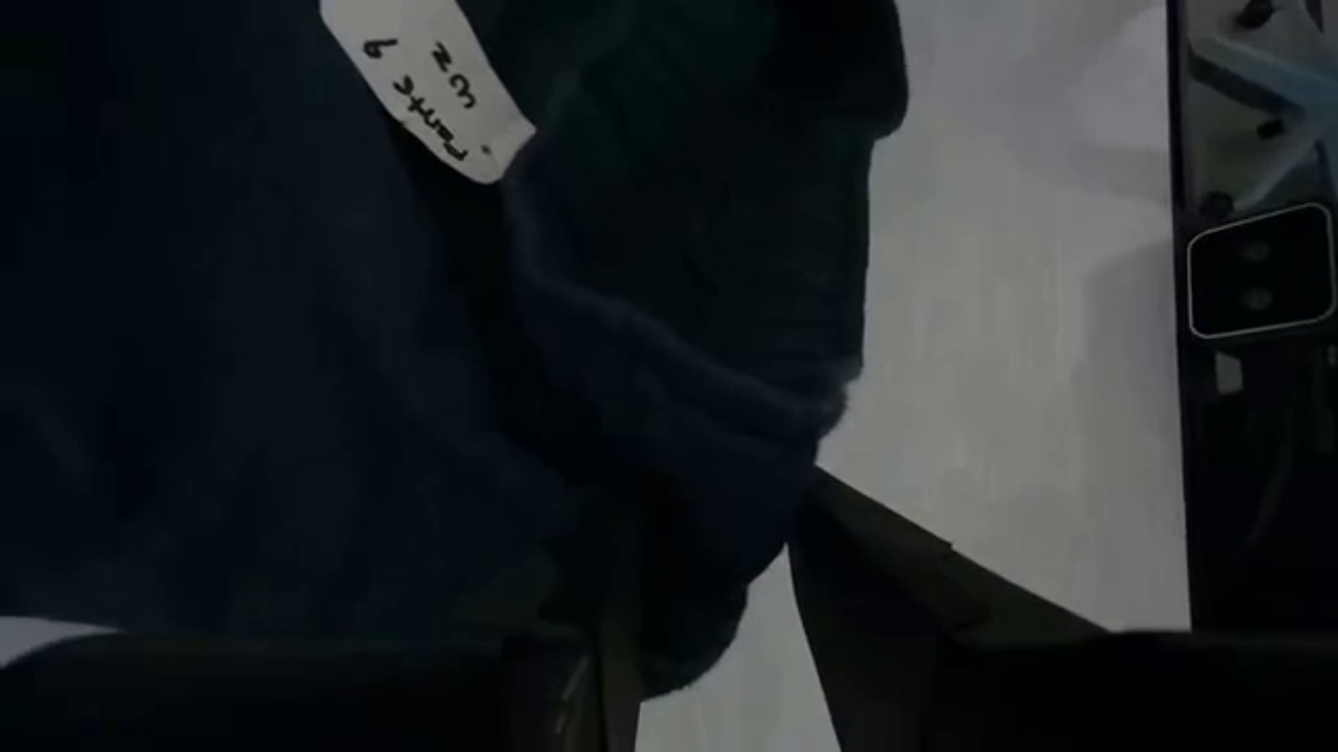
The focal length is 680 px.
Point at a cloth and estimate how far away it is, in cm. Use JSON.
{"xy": [360, 358], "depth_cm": 15.7}
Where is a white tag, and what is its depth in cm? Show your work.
Position in the image: (406, 38)
Edge pixels: (387, 106), (477, 43)
Size in the image = sqrt((477 - 387)^2 + (106 - 43)^2) = 110 px
True size ≈ 2.7 cm
Distance from the camera = focal length * true size / size in the image = 680 * 2.7 / 110 = 16.7 cm
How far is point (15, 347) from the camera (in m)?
0.141
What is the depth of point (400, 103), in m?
0.157
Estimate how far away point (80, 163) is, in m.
0.151
